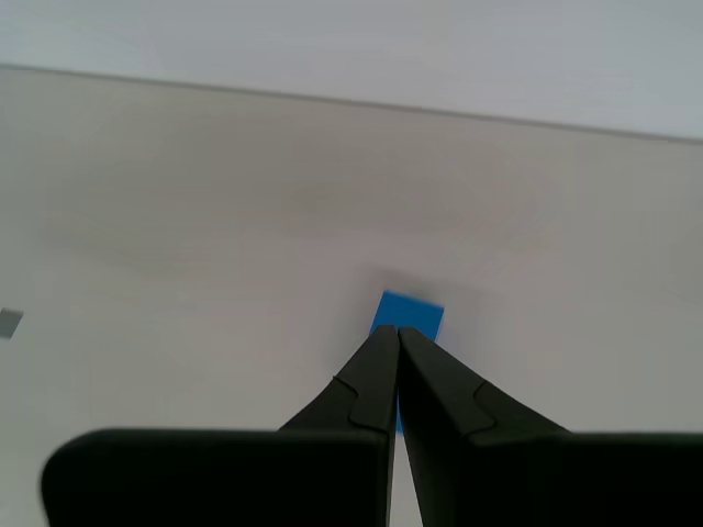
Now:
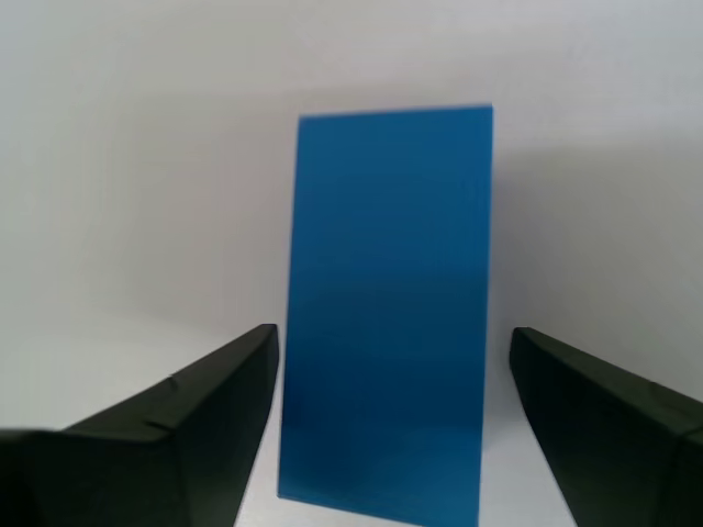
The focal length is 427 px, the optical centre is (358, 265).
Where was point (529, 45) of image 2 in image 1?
[464, 281]
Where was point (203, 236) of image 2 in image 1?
[318, 310]
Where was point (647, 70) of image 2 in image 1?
[499, 304]
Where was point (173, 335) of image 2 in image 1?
[290, 347]
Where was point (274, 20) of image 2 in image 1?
[373, 235]
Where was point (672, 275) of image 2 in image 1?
[490, 377]
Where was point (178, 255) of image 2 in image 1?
[304, 314]
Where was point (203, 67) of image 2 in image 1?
[338, 242]
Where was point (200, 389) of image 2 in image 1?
on the gripper
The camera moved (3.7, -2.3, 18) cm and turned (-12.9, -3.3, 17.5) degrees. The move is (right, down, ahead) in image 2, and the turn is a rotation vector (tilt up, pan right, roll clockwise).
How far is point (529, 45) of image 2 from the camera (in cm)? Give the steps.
Match in image 1: (464, 281)
Lens distortion: small
Corrected for the turn = (464, 281) rotated by (12.9, 3.3, -17.5) degrees = (478, 147)
Disparity in y = 147 - 45 = 102 px
Pixels from centre = 147 - 265 = -118 px
Depth = (focal length · move down - pixels from centre · move ahead) / disparity = (427 · (-2.3) - (-118) · 18) / 102 = (-982.1 - (-2124)) / 102 = 1141.9 / 102 = 11.2 cm
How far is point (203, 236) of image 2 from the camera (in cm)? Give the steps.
Match in image 1: (318, 310)
Lens distortion: small
Corrected for the turn = (318, 310) rotated by (12.9, 3.3, -17.5) degrees = (343, 221)
Disparity in x = 343 - 203 = 140 px
Pixels from centre = 343 - 358 = -15 px
Depth = (focal length · move right - pixels from centre · move ahead) / disparity = (427 · 3.7 - (-15) · 18) / 140 = (1579.9 - (-270)) / 140 = 1849.9 / 140 = 13.2 cm
